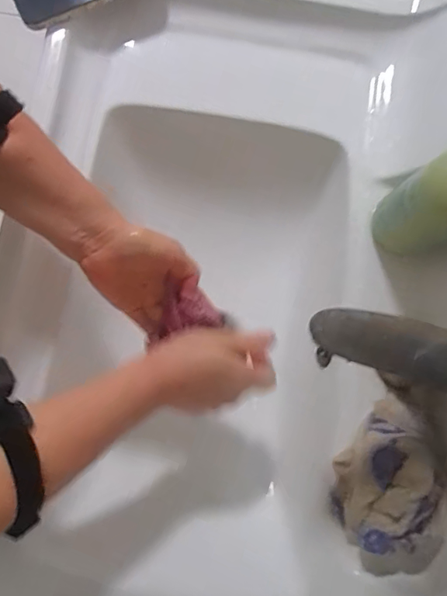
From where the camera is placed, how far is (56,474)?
317mm

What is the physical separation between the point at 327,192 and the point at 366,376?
0.205 meters

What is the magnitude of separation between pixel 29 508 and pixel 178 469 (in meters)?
0.230

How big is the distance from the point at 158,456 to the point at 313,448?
0.571 feet

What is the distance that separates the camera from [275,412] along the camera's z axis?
1.797ft

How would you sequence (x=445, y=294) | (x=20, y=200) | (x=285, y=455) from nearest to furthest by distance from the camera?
(x=20, y=200) < (x=445, y=294) < (x=285, y=455)

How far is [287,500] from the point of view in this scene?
19.68 inches

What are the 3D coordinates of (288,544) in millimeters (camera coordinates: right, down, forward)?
(59, 240, 470)

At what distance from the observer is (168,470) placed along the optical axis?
0.517 m

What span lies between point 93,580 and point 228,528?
0.140 m

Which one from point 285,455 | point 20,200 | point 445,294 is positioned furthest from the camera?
point 285,455

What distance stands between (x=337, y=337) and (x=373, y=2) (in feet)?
1.310

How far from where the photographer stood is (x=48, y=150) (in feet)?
1.110

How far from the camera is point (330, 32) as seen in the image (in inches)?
19.91

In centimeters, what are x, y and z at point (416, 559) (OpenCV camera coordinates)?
(16.6, 23.0, 44.1)

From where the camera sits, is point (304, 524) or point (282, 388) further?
point (282, 388)

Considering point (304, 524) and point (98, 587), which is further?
point (304, 524)

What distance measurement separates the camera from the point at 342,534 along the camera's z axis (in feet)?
1.542

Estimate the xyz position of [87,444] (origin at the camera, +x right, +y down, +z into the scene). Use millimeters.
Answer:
(-108, 112, 343)

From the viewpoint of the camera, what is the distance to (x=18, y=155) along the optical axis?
324 mm

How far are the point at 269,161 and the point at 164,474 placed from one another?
0.373 meters

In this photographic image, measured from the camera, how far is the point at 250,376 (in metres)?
0.429

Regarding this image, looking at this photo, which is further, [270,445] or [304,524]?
[270,445]
